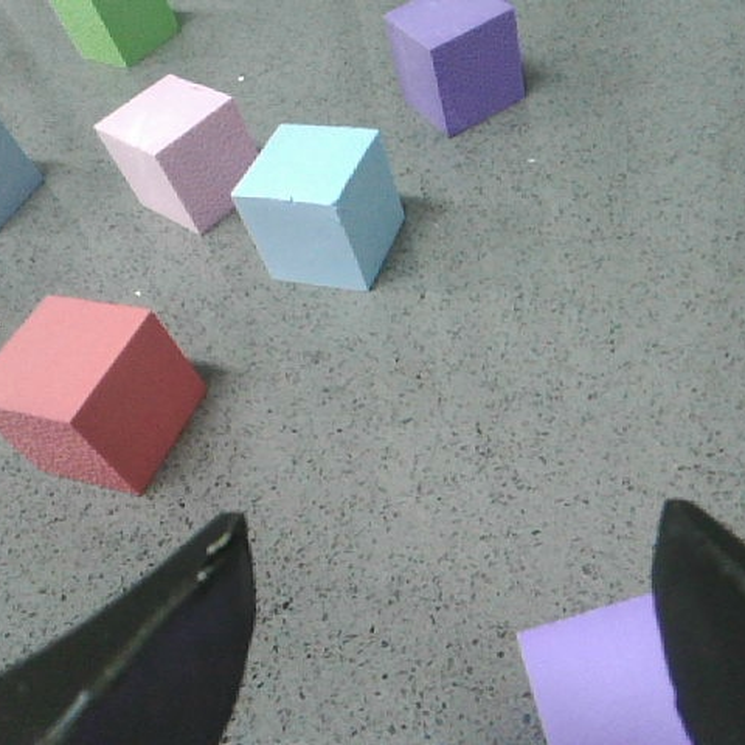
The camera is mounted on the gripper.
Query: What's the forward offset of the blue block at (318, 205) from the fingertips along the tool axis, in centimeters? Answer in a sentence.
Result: The approach depth from the fingertips to the blue block at (318, 205) is about 27.0 cm.
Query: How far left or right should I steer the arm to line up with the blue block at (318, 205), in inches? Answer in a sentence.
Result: For the fingers to line up with the blue block at (318, 205), the hand should shift 2.7 in to the left.
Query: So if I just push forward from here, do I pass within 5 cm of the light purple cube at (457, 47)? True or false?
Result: False
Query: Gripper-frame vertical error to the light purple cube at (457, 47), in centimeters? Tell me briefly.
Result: Move 8.2 cm up.
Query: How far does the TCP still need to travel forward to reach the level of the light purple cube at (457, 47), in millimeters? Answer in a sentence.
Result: The forward offset of the light purple cube at (457, 47) from the gripper's fingertips along the gripper's pointing direction is 383 mm.
